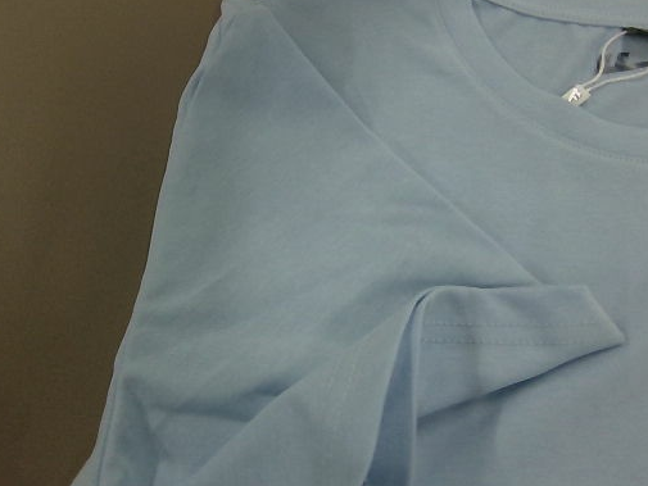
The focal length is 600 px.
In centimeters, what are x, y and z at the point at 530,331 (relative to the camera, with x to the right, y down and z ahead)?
(7.6, 3.3, 22.6)

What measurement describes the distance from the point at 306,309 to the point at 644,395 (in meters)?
0.124

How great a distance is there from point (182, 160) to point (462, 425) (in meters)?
0.156

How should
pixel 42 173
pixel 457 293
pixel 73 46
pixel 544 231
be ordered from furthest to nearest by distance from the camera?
pixel 73 46, pixel 42 173, pixel 544 231, pixel 457 293

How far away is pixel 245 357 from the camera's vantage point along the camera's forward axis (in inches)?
8.84

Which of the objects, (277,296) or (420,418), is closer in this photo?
(420,418)

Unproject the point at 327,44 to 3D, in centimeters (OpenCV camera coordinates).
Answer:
(0.2, -9.8, 29.4)

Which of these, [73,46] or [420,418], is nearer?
[420,418]

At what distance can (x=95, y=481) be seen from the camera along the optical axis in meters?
0.201

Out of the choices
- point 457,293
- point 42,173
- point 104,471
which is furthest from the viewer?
point 42,173

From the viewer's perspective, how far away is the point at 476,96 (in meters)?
0.276

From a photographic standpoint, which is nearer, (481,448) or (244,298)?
(481,448)

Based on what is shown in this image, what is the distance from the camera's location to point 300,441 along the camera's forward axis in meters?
0.192

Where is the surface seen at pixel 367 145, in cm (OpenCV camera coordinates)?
(1.9, -4.3, 26.6)

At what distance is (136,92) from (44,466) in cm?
17.3

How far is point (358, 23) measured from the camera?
29.8 centimetres

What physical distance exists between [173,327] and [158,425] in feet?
0.120

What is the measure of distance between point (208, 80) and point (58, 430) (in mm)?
159

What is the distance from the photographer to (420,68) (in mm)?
284

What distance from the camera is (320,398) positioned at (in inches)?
7.57

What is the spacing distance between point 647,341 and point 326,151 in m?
0.146

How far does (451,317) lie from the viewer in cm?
22.2

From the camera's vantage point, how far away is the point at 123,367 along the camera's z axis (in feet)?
0.727
